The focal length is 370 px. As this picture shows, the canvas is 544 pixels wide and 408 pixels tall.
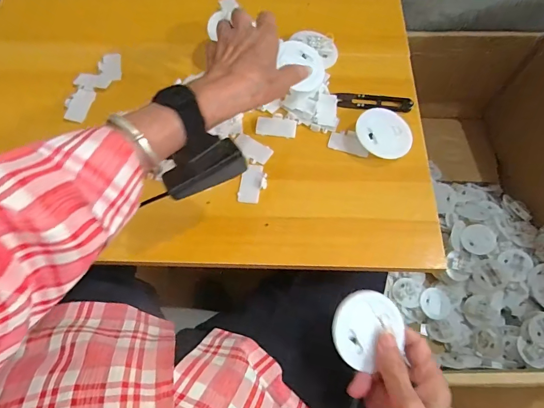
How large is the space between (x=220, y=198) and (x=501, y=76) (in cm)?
86.1

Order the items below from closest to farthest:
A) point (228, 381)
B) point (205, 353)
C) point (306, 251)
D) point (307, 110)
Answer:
point (228, 381)
point (205, 353)
point (306, 251)
point (307, 110)

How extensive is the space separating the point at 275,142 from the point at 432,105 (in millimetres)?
840

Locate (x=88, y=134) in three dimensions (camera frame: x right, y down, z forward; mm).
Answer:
(-128, -49, 257)

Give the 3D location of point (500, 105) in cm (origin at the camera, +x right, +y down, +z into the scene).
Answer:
(57.8, -25.0, 93.2)

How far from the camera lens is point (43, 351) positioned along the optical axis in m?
0.292

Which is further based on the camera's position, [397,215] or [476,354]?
[476,354]

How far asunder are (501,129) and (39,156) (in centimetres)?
103.8

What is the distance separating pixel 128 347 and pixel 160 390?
2.29 inches

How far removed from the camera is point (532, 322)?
72.6 centimetres

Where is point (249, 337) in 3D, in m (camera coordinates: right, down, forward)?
(-0.023, 0.133, 0.366)

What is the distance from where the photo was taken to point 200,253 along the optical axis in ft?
1.284

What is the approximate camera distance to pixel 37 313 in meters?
0.257

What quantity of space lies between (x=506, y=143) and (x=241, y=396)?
3.128ft

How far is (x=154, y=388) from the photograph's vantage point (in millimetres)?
259

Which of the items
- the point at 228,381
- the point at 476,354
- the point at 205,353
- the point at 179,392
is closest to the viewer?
the point at 179,392

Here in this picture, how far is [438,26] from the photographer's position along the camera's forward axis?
815 mm

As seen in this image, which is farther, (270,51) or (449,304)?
(449,304)

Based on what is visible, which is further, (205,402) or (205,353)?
(205,353)

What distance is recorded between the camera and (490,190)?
0.899m

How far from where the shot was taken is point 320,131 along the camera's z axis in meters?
0.444

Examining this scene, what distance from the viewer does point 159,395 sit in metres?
0.254

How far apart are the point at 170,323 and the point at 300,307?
0.446 ft
